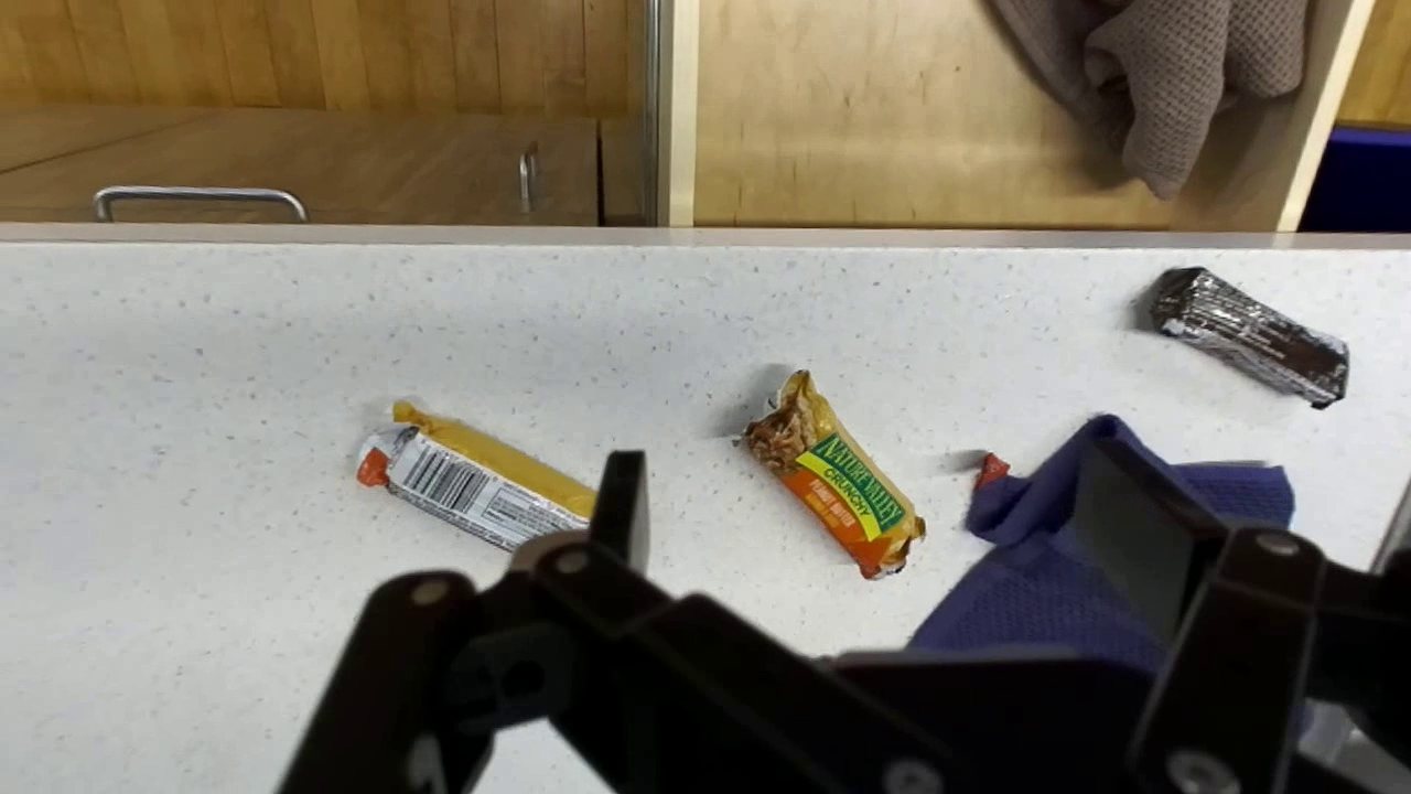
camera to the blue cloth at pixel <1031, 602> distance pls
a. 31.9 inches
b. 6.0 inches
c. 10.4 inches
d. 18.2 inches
d. 18.2 inches

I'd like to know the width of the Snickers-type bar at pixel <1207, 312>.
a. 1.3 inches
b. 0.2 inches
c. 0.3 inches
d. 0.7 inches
a. 1.3 inches

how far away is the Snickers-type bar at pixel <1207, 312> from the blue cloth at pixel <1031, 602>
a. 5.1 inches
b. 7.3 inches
b. 7.3 inches

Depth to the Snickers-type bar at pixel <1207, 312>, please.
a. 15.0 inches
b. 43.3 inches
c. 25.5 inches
a. 15.0 inches

